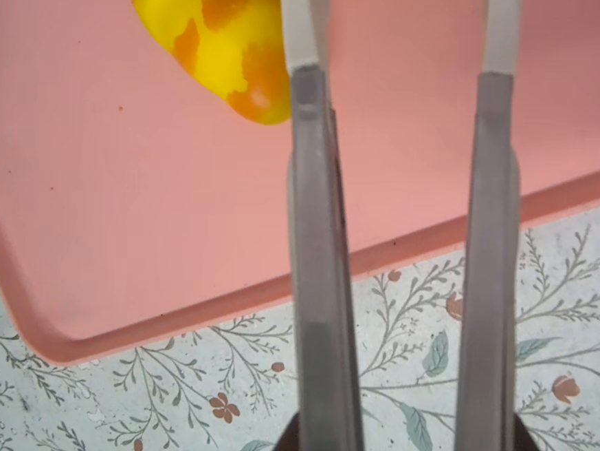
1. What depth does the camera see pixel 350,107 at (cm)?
20 cm
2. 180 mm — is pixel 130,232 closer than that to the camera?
no
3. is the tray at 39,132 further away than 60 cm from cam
no
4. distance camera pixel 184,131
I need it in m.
0.25 m
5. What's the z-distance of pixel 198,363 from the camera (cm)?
29 cm
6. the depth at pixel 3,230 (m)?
0.33 m
